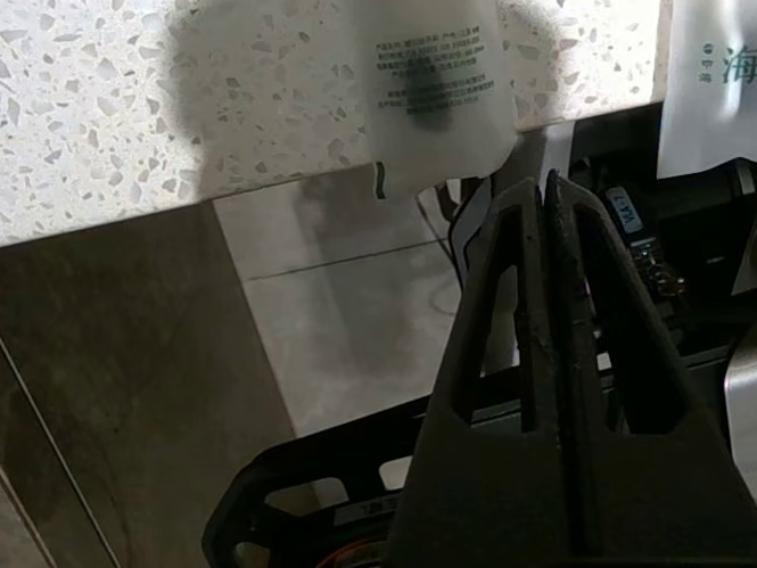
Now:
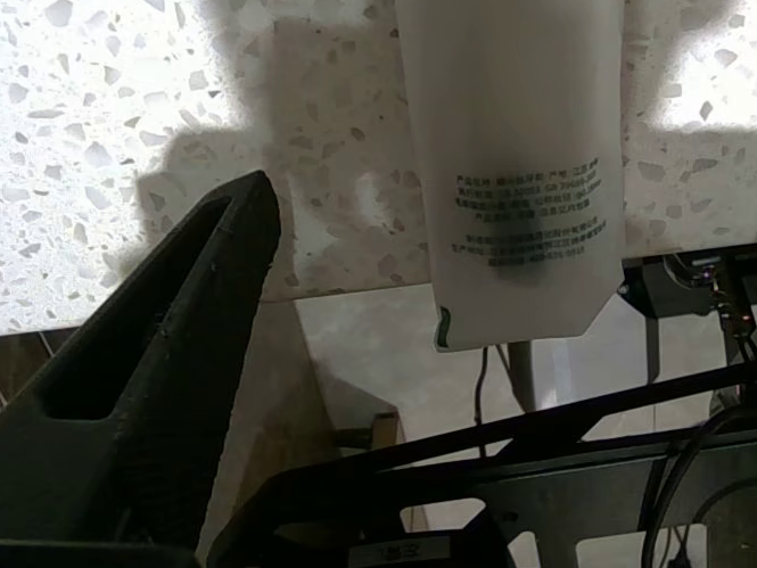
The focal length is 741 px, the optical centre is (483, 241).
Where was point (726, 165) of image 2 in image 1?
[585, 43]
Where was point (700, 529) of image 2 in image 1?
hidden
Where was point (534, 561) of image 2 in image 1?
hidden
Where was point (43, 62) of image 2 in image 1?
out of view
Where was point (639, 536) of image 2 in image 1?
hidden
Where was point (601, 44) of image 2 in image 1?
out of view
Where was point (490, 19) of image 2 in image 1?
out of view
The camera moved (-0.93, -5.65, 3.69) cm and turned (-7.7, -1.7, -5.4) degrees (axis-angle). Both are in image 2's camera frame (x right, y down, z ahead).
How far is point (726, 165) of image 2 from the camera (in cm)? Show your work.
Same point in image 1: (585, 43)
Lens distortion: small
With the camera's turn undone = (585, 43) rotated by (7.7, 1.7, 5.4) degrees = (637, -57)
Shift in y = -57 - 165 = -222 px
Pixels from centre = -57 - 241 = -298 px
Depth = (focal length · move down - pixels from centre · move ahead) / shift = (741 · (-5.65) - (-298) · 3.69) / (-222) = (-4186.65 - (-1099.62)) / (-222) = -3087.03 / (-222) = 13.9 cm
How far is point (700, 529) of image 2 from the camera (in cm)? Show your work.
Same point in image 1: hidden, so can't triangulate
Estimated depth ≈ 32.3 cm
